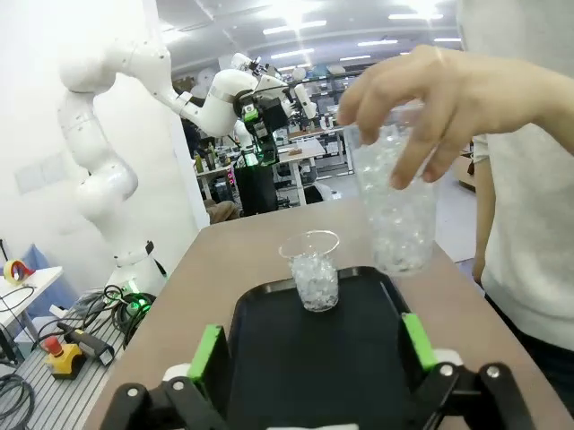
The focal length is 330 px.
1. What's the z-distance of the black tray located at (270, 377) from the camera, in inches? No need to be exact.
It's roughly 15 in from the lens.
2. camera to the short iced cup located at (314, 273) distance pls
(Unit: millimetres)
I'd estimate 452 mm.
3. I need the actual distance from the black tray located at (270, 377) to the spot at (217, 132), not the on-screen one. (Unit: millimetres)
They're about 626 mm apart.
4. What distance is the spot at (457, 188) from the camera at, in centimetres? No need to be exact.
Roughly 330 cm from the viewpoint.
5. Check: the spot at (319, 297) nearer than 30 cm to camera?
No.
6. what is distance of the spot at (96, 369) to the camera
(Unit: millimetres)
That's 631 mm.
